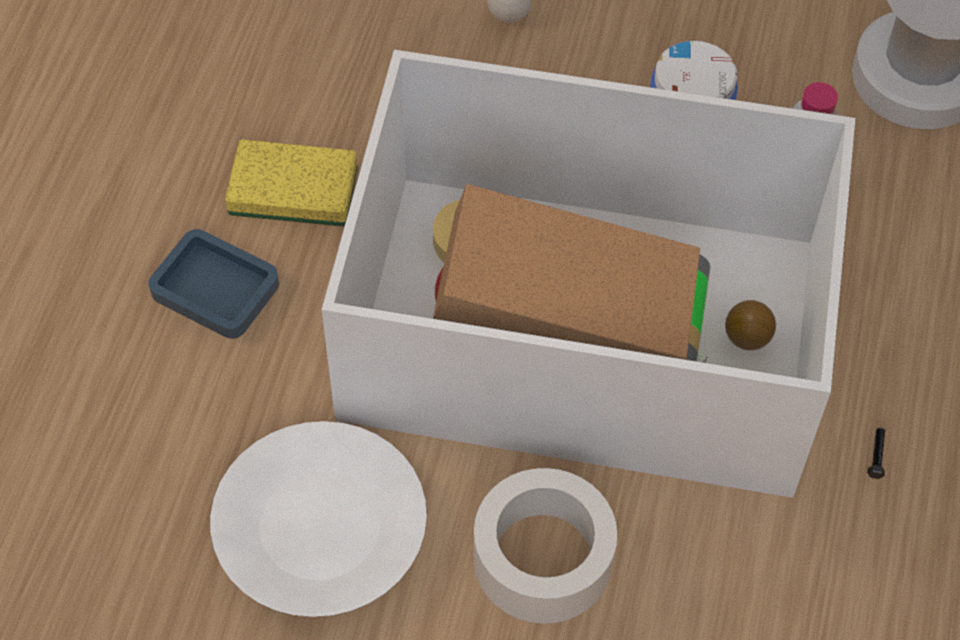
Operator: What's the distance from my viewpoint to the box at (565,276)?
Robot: 4.4 feet
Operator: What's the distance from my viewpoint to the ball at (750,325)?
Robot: 4.8 feet
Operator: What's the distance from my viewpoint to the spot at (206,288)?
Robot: 5.0 feet
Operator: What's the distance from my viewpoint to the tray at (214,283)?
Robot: 5.0 feet
